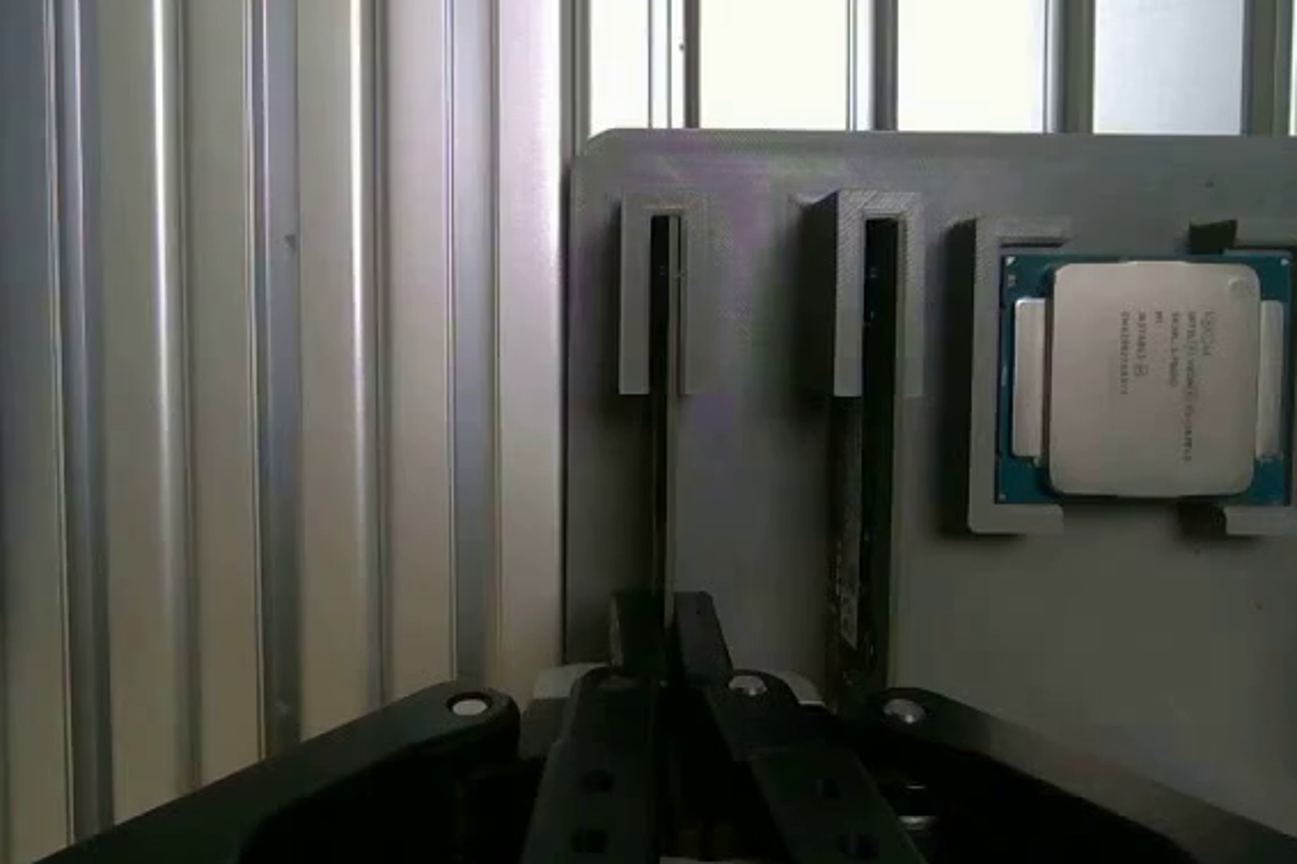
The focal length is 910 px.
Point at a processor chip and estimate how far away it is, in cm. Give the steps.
Position in the image: (1153, 340)
Edges: (1152, 262), (1152, 496)
Size in the image = 496 - 262 = 234 px
Real size ~ 4.2 cm
Depth = focal length * real size / size in the image = 910 * 4.2 / 234 = 16.3 cm
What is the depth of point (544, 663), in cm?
18.3
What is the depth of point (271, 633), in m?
0.185
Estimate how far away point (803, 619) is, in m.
0.176
